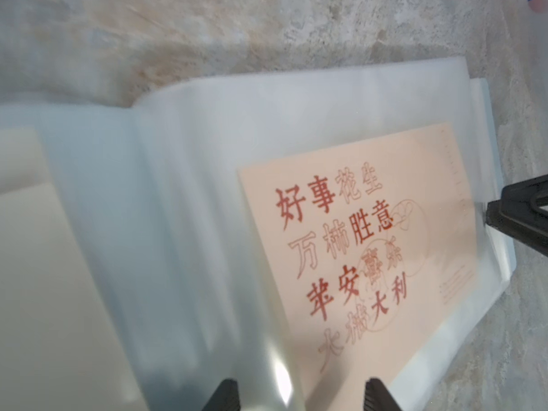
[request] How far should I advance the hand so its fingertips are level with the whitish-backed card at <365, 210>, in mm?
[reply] Approx. 48 mm
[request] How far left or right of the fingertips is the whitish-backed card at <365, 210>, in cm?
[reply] 2.5 cm right
